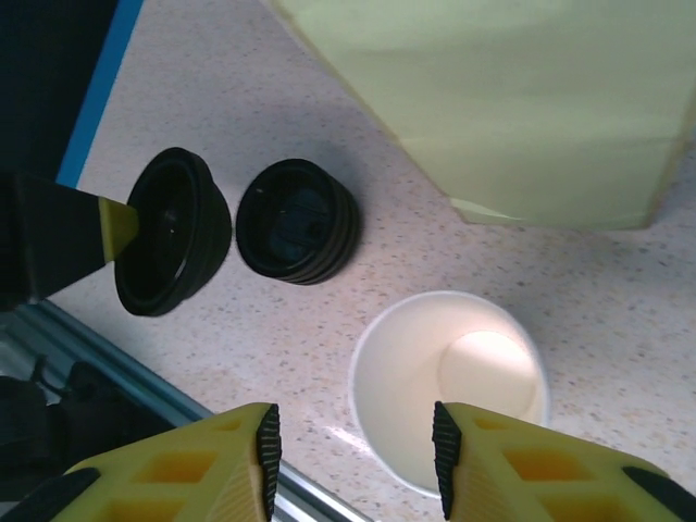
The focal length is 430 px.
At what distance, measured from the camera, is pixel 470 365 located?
284 millimetres

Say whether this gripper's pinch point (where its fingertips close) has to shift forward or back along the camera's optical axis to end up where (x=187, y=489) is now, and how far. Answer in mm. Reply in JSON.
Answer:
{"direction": "back", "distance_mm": 34}

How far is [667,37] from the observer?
0.332ft

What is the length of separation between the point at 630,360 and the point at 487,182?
14.1cm

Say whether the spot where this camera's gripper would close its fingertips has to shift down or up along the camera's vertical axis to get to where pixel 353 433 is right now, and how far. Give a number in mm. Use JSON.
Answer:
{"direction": "down", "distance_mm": 90}

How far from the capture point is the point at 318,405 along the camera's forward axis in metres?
0.333

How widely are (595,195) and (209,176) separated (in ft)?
0.612

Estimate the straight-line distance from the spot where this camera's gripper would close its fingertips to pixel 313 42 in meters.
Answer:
0.107

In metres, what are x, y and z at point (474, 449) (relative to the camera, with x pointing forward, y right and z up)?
(0.068, 0.020, -0.030)

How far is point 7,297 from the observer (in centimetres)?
18.9

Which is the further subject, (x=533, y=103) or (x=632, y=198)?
(x=632, y=198)

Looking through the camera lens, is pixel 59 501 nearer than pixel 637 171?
Yes

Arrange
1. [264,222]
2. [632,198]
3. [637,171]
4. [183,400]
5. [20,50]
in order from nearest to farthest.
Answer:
[637,171], [632,198], [264,222], [183,400], [20,50]

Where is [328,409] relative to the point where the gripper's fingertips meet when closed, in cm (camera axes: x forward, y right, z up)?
(23.5, -1.7, -7.6)

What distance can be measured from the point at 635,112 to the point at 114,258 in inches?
9.20

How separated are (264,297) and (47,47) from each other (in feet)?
1.593

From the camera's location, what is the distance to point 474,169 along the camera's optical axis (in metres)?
0.194

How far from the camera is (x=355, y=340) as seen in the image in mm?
328

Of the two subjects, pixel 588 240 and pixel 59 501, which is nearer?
pixel 59 501

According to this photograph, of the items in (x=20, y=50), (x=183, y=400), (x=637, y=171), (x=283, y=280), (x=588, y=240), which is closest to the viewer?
(x=637, y=171)

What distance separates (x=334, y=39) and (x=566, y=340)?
0.225m

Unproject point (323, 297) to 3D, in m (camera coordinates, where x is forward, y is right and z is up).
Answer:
(0.348, -0.021, -0.026)

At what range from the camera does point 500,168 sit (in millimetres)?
187

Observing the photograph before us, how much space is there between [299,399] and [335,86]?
0.895 ft

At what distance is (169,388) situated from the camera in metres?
0.411

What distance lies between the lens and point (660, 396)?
234 millimetres

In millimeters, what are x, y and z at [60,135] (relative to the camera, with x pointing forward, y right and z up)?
(596, -409, 184)
